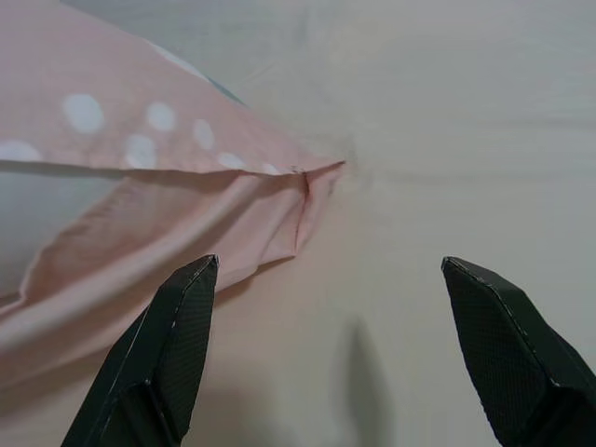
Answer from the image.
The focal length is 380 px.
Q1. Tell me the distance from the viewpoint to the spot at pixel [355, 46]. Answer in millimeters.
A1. 342

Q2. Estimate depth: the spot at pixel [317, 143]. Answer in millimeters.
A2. 272

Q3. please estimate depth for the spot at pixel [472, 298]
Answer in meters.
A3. 0.094

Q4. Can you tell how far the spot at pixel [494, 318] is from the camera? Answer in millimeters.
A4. 83

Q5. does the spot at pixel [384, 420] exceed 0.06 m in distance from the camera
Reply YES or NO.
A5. YES

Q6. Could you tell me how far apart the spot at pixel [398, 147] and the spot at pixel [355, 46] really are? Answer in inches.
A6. 5.2

